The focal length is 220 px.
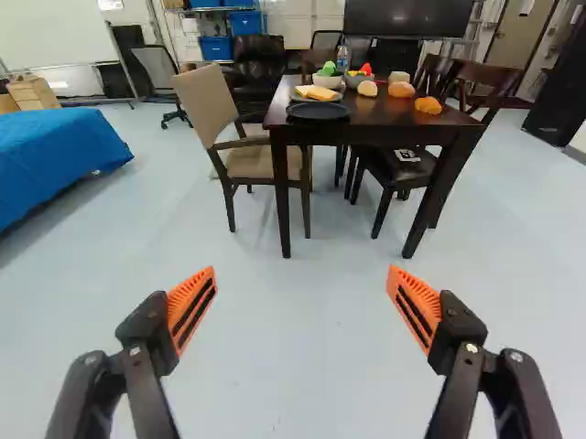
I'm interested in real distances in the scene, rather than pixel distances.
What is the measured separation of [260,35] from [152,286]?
3.31 m

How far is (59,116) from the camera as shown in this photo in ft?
5.08

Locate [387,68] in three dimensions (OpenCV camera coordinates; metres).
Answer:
(1.293, -2.420, 3.257)

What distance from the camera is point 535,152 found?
7.542 feet

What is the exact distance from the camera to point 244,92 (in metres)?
2.73

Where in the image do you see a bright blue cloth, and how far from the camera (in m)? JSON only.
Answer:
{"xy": [55, 165], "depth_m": 1.447}

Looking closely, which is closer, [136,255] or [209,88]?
[209,88]

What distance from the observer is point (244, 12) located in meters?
2.90

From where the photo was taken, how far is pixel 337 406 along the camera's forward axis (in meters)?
0.71

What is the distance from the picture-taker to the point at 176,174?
6.145 ft

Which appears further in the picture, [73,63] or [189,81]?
[73,63]

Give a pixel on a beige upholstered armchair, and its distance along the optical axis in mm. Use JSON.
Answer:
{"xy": [205, 105], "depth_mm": 951}

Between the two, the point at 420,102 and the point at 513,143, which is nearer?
the point at 420,102

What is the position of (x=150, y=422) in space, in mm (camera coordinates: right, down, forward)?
(-56, 72, 78)

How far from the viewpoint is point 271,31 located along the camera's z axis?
3.57 metres

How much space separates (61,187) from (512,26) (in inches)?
259.55

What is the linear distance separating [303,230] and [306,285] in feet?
1.28

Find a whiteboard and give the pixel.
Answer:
(45, 31)

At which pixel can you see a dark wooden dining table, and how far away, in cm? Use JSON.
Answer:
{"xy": [366, 136], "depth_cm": 77.1}

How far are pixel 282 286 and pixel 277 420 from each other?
1.592 feet

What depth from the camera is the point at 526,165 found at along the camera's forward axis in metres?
2.05

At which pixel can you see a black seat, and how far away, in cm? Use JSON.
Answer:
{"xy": [399, 169], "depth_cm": 109.7}
